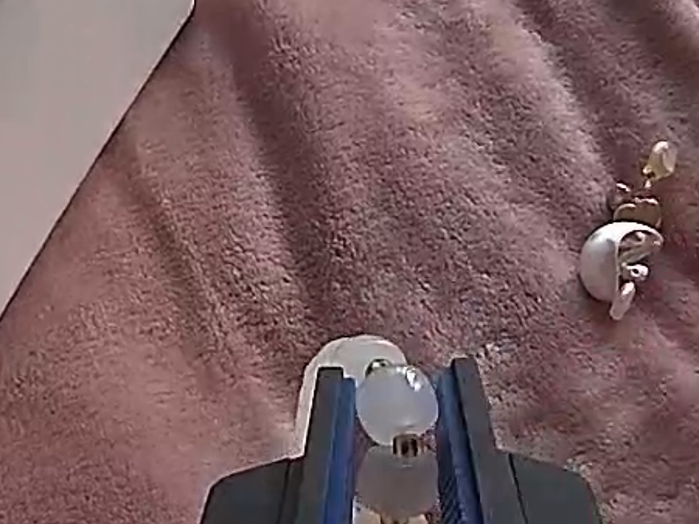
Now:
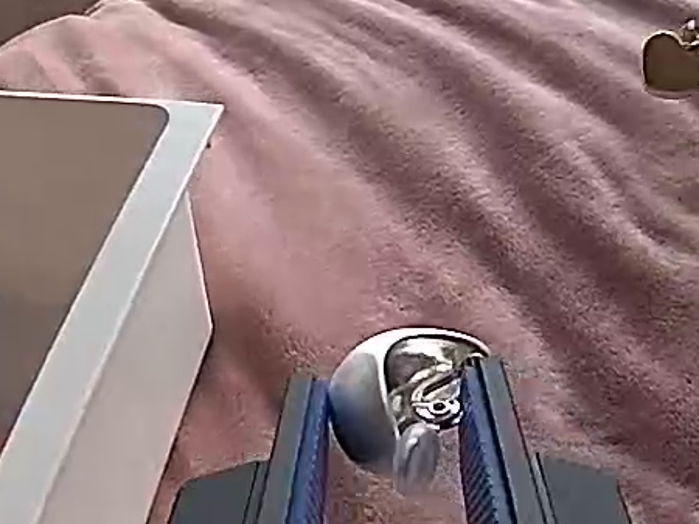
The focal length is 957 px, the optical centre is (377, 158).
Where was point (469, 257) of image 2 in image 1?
out of view
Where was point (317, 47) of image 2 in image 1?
out of view
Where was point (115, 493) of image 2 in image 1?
[33, 145]
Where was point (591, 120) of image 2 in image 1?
out of view
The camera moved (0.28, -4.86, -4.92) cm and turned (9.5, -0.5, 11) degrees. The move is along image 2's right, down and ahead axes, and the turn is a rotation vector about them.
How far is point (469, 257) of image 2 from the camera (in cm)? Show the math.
Match in image 1: out of view, so can't triangulate
Estimated depth ≈ 36.7 cm
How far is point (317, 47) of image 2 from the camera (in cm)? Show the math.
Match in image 1: out of view, so can't triangulate
Estimated depth ≈ 47.8 cm
